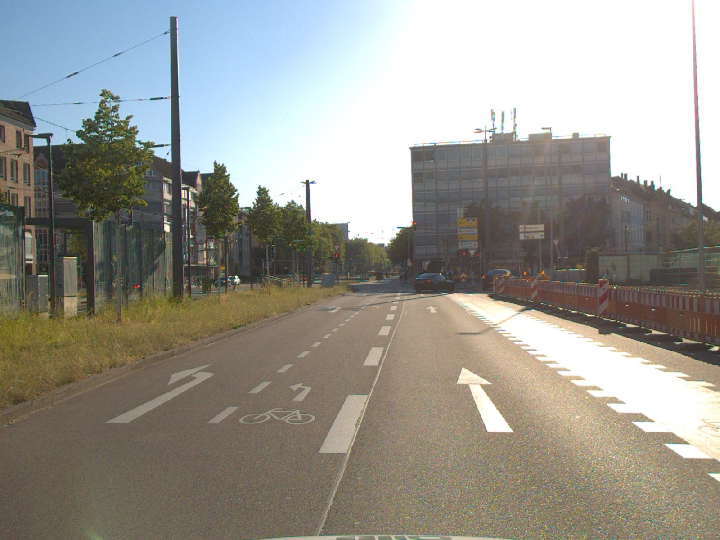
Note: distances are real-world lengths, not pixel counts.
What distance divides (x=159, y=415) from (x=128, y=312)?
13284 mm

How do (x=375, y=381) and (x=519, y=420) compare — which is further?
(x=375, y=381)

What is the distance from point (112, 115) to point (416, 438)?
14513mm

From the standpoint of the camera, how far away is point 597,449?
647 centimetres

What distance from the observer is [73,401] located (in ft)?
29.3

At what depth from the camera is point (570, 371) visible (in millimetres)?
11511

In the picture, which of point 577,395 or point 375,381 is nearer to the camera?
point 577,395

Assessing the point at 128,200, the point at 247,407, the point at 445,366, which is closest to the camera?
the point at 247,407

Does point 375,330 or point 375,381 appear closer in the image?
point 375,381

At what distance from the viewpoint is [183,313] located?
21.5 metres

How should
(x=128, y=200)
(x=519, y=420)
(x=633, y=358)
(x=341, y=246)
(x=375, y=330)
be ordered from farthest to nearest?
(x=341, y=246), (x=375, y=330), (x=128, y=200), (x=633, y=358), (x=519, y=420)

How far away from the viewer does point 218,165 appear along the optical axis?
1137 inches

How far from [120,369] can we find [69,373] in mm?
842

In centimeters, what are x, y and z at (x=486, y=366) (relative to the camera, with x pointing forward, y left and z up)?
(1204, -209, -152)

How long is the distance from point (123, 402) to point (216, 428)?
2104 mm

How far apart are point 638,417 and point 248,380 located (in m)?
5.33

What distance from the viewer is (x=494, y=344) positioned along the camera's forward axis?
15.8 metres

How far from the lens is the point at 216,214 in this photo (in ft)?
93.7

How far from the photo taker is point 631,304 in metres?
20.1

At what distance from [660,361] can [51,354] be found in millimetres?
10604

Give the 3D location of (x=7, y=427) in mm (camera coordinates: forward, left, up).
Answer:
(7422, 3602, -1539)

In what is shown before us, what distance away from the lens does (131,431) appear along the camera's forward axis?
7159 mm

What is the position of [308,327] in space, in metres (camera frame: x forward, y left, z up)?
(20.71, 1.48, -1.56)
